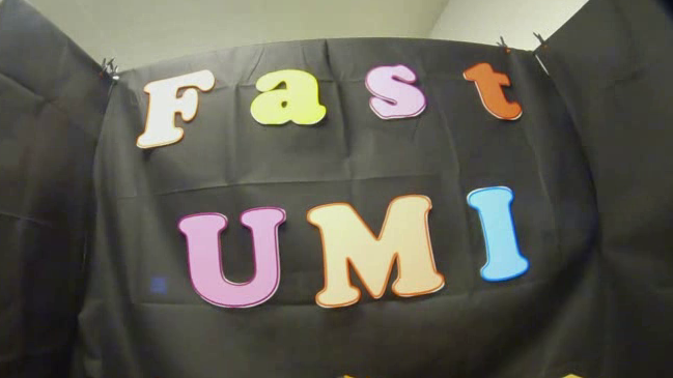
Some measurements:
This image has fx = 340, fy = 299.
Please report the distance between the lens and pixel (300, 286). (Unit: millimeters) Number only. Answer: 776
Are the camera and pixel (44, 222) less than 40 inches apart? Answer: Yes
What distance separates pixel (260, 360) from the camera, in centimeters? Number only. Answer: 70.3
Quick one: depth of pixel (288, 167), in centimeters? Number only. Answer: 90.6
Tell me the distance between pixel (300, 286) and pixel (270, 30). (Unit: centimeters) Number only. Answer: 226.1
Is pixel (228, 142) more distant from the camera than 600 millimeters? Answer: Yes
